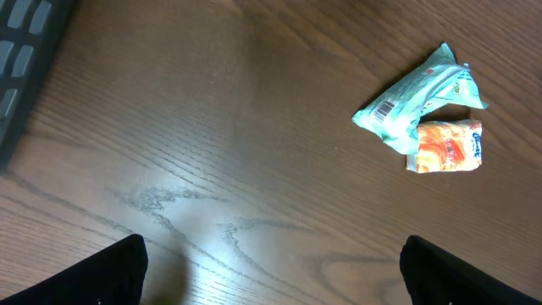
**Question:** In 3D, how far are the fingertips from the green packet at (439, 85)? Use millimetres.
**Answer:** The fingertips are 250 millimetres from the green packet at (439, 85).

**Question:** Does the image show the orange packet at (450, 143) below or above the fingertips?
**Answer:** The orange packet at (450, 143) appears above the fingertips in the image.

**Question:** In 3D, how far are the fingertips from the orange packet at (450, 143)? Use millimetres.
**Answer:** The fingertips are 275 millimetres from the orange packet at (450, 143).

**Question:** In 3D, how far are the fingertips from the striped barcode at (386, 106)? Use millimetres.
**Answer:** The fingertips are 231 millimetres from the striped barcode at (386, 106).

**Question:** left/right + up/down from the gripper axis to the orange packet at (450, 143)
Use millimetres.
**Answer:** Aligning the claw with the orange packet at (450, 143) in the gripper frame takes 189 millimetres right and 46 millimetres down.

